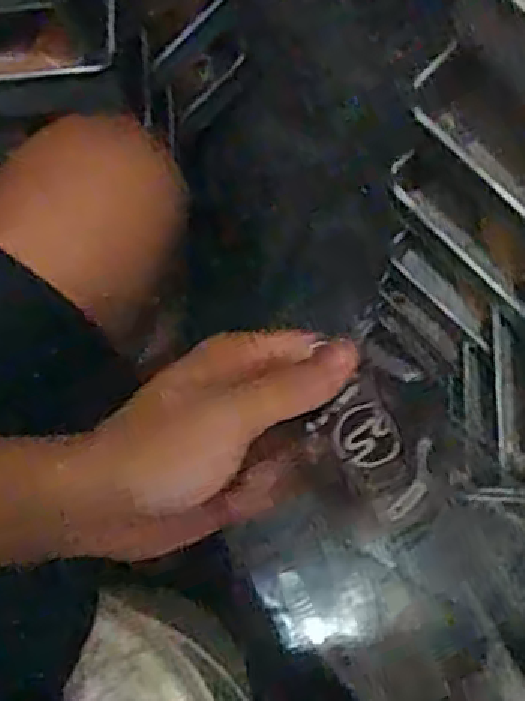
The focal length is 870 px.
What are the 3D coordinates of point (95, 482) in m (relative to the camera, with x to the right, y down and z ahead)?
(-0.065, 0.052, 0.350)

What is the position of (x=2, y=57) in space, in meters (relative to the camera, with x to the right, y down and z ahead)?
(-0.168, -0.190, 0.584)

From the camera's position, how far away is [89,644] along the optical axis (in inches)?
22.90

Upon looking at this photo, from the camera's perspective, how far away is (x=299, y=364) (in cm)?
36.3

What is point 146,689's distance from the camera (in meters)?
0.59

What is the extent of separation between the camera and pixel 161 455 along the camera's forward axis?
0.35 m

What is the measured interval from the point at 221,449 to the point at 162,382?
0.123 feet

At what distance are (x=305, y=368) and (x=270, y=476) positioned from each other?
0.156 feet

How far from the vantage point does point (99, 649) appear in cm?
57.7

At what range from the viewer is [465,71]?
0.46 m

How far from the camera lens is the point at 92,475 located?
350 mm

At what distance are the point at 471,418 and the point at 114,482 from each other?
13.57 inches

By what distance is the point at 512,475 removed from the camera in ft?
2.04

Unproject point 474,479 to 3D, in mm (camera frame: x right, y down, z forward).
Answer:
(158, 96, 629)

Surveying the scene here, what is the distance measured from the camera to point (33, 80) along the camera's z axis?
0.61 m
